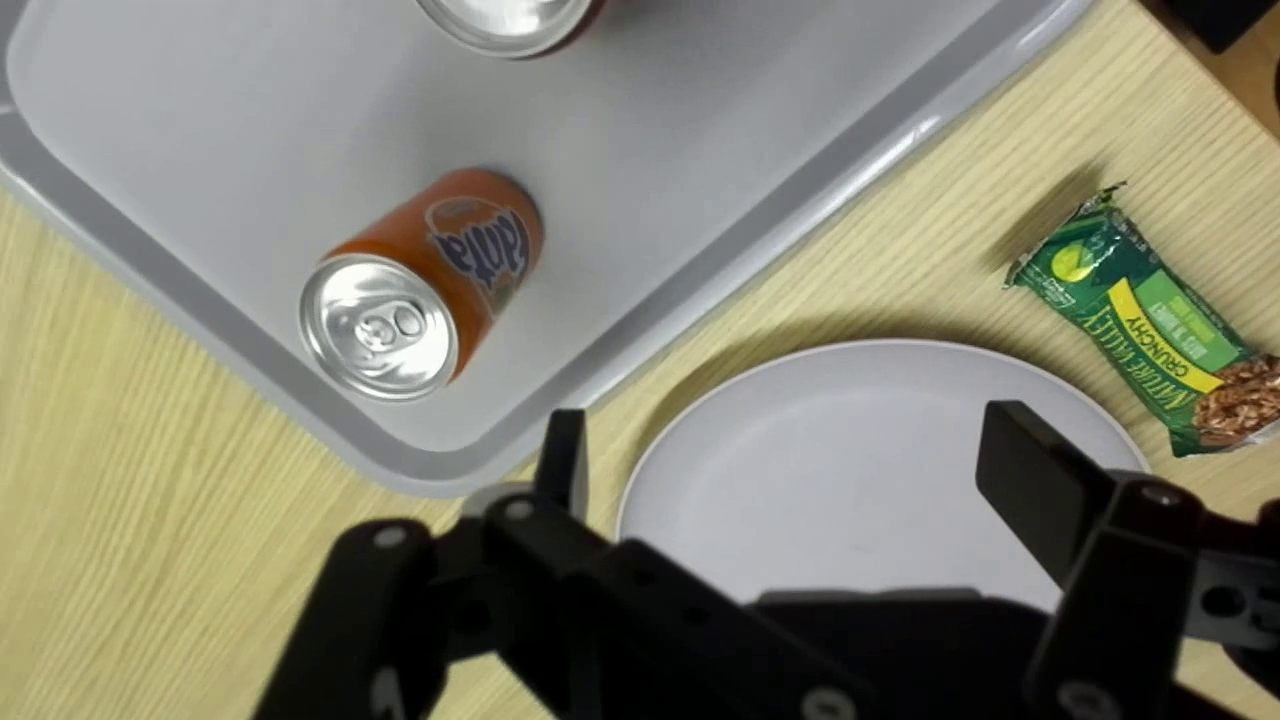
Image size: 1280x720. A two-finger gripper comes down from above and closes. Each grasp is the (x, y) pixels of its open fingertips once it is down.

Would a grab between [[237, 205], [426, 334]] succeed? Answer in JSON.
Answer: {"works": false, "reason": "finger_hits_object"}

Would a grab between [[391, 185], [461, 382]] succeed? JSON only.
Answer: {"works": true}

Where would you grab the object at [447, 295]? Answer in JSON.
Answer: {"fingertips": [[328, 213], [498, 367]]}

